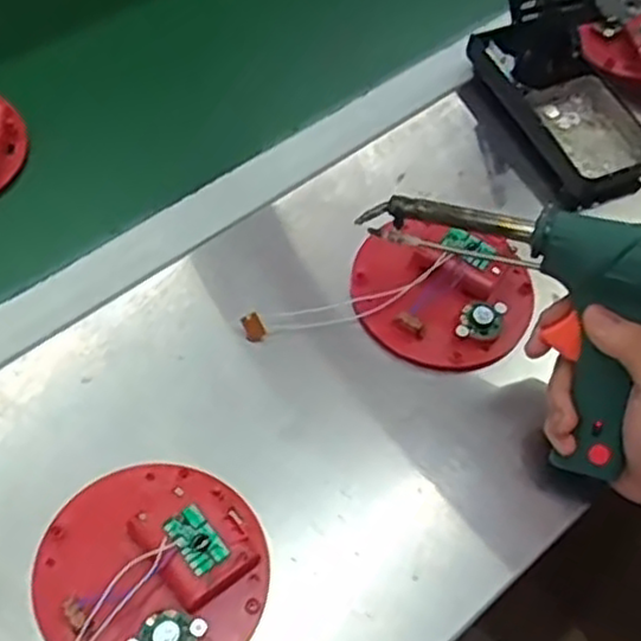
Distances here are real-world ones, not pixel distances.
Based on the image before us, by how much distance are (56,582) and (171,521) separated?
6.7 centimetres

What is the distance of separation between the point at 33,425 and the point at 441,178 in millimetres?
344

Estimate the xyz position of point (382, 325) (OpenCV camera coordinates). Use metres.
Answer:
(0.040, 0.004, 0.511)

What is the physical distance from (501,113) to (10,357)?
416 millimetres

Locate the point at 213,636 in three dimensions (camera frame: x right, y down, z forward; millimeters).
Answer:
(-56, 165, 397)

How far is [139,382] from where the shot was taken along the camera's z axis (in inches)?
19.05

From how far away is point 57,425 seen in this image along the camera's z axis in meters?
0.464

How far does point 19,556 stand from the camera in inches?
16.48

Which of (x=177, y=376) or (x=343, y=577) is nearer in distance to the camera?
(x=343, y=577)

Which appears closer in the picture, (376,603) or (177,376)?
(376,603)

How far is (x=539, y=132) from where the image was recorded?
0.610 metres

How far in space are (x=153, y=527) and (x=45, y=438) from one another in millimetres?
95

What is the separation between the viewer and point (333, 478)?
0.456 m

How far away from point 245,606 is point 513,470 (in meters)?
0.184

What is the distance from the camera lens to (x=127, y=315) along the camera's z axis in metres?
0.513

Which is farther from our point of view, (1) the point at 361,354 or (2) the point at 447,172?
(2) the point at 447,172

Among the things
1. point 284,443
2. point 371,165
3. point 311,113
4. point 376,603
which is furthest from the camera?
point 311,113

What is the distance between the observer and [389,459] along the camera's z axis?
46.7 cm

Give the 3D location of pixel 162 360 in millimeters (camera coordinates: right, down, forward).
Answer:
(-98, 26, 494)

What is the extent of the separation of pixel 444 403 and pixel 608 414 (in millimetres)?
101

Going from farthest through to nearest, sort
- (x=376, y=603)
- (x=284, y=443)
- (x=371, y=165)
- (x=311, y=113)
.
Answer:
(x=311, y=113) > (x=371, y=165) > (x=284, y=443) > (x=376, y=603)

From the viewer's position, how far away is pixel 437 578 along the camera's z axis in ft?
1.416

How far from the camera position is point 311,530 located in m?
0.439
